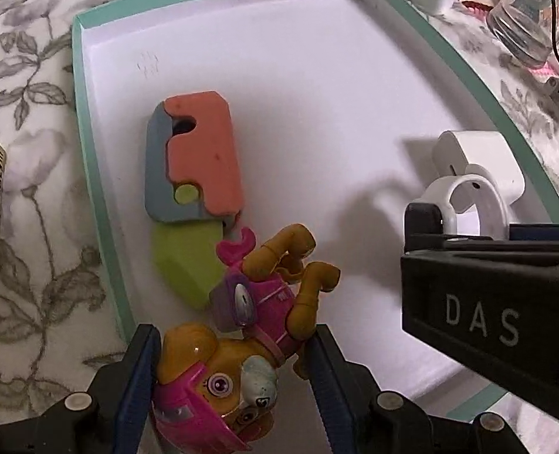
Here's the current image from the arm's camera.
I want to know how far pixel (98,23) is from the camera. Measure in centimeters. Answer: Approximately 19.5 cm.
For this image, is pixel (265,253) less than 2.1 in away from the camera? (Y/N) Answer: N.
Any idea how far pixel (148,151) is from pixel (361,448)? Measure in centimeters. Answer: Approximately 14.6 cm.
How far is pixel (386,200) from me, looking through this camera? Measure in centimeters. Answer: Approximately 17.8 cm.
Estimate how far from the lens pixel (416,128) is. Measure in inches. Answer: Approximately 7.9 in.
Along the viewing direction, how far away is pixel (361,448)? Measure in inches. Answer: Approximately 2.6 in.
